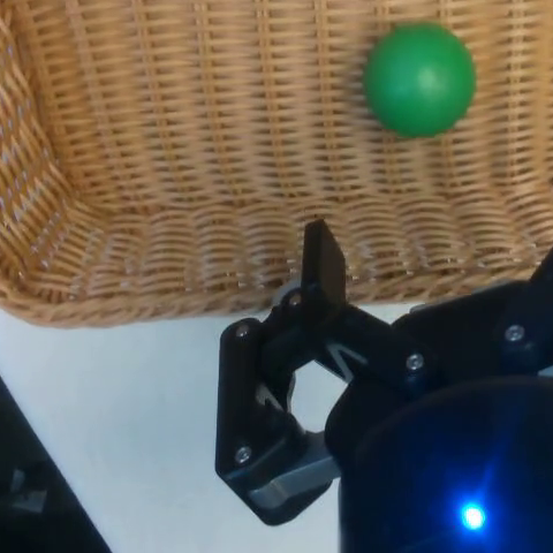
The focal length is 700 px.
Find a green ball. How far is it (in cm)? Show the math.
Pixel: (421, 69)
Opposite edges: (419, 23), (419, 136)
Size in pixels = 136 - 23 = 113 px
Real size ≈ 4.4 cm
Distance from the camera = focal length × real size / size in pixels = 700 × 4.4 / 113 = 27.3 cm
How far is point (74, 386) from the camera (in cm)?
40.6
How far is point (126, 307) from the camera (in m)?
0.30
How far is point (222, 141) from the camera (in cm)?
31.7
